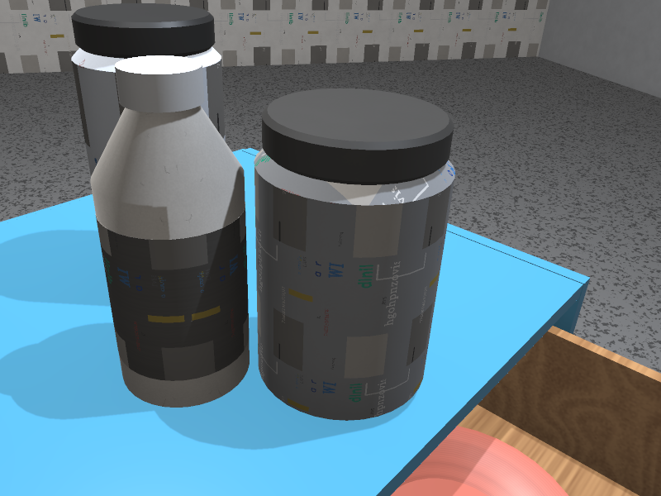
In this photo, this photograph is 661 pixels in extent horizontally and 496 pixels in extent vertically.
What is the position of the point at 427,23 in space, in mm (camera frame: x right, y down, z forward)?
(608, -1404, 3708)

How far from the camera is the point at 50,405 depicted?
0.25 m

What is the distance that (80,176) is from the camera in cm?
194.8

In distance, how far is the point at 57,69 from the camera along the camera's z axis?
312.8 cm

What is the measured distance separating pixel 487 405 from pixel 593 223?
1566 mm

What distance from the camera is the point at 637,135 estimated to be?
8.548 feet

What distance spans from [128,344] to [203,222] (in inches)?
2.62

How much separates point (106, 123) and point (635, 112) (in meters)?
3.18

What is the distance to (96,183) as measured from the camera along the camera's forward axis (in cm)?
21.5

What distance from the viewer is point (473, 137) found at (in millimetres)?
2484

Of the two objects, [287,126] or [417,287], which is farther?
[417,287]

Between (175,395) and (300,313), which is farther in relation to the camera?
(175,395)

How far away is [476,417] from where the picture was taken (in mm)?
412

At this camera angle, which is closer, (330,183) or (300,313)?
(330,183)

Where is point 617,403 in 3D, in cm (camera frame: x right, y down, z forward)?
(17.0, 9.2, 35.0)

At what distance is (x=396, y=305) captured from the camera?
0.718 feet

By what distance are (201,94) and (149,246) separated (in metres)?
0.06
